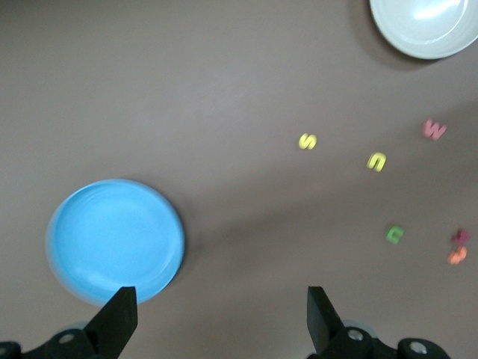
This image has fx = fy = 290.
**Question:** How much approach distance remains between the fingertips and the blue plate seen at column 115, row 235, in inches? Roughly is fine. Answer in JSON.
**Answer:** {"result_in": 11}

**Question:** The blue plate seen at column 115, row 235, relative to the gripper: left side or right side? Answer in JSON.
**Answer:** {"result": "left"}

